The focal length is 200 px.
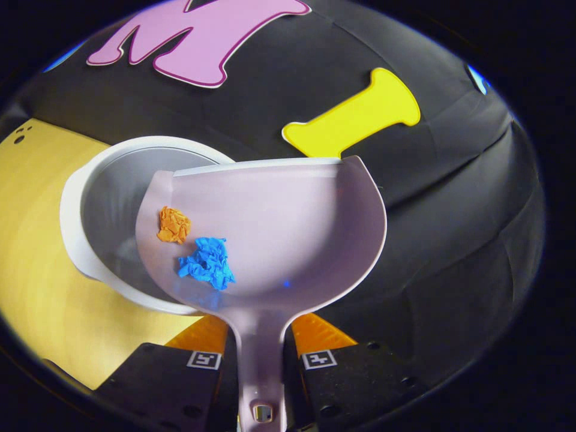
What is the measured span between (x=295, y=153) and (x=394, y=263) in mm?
400

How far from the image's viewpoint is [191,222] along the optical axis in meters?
0.152

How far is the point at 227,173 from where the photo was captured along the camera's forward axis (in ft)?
0.552

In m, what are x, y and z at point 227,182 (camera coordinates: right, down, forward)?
(-0.054, -0.034, 0.165)

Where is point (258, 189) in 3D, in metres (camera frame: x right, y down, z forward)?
(-0.025, -0.026, 0.164)

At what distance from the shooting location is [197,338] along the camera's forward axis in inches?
3.02

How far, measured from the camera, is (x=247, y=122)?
299 millimetres

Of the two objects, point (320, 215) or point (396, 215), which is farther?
point (396, 215)

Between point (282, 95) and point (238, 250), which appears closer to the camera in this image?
point (238, 250)

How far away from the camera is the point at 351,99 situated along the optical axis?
0.829 ft

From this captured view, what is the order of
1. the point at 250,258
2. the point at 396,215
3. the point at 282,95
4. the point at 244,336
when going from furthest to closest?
the point at 396,215
the point at 282,95
the point at 250,258
the point at 244,336

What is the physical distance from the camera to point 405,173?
1.258 feet

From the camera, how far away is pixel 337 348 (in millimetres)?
67

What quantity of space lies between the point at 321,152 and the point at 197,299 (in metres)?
0.354

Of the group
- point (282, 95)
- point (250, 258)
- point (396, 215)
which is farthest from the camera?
point (396, 215)

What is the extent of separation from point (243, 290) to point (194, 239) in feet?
0.205

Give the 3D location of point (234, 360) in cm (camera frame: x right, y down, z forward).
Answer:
(-2.1, 7.6, 6.3)

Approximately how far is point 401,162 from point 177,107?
18.22 inches

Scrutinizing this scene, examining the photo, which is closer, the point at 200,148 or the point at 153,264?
the point at 153,264

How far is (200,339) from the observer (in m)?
0.076

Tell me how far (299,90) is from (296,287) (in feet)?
0.990

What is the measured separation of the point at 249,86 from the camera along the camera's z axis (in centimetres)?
23.0

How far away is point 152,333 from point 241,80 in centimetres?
46.7
